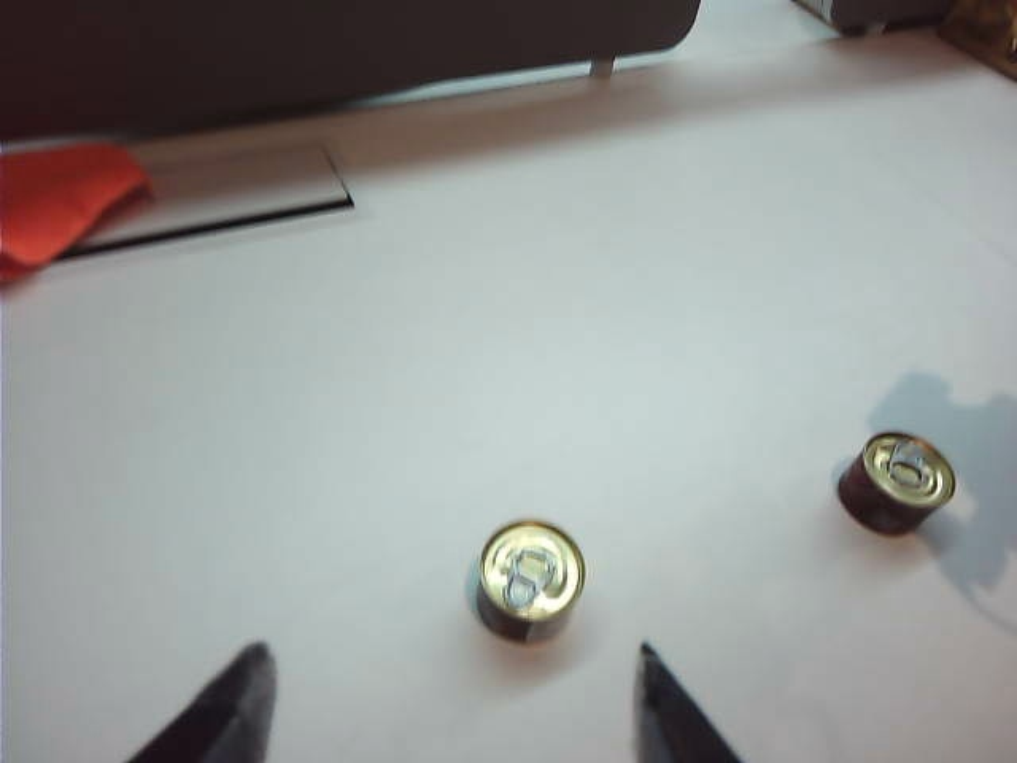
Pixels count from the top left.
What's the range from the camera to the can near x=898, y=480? 42.4 cm
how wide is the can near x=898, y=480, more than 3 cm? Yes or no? yes
